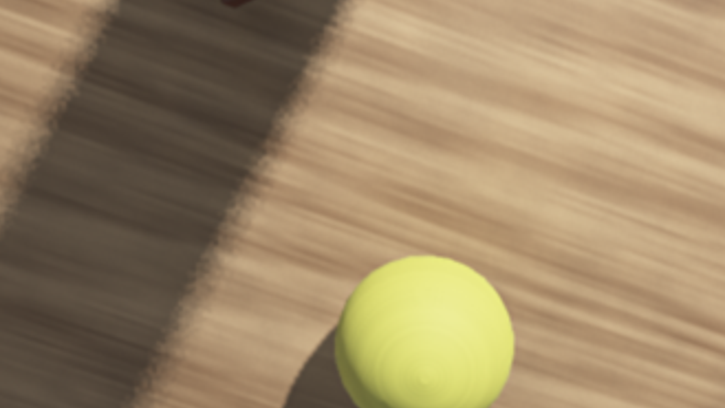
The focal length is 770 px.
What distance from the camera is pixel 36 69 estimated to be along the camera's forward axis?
0.28 m

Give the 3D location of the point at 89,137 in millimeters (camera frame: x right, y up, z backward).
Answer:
(-99, 23, -286)

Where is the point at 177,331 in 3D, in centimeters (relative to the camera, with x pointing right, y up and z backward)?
(-7.1, -5.0, -29.6)

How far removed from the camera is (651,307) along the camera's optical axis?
0.28 meters

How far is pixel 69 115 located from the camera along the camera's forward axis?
285 millimetres

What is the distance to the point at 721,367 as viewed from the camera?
0.937 feet

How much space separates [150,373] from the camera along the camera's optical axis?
30.0cm

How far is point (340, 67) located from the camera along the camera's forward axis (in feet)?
0.91

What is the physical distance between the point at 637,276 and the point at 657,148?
0.05m

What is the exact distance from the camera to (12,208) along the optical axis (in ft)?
0.96

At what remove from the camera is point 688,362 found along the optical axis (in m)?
0.29
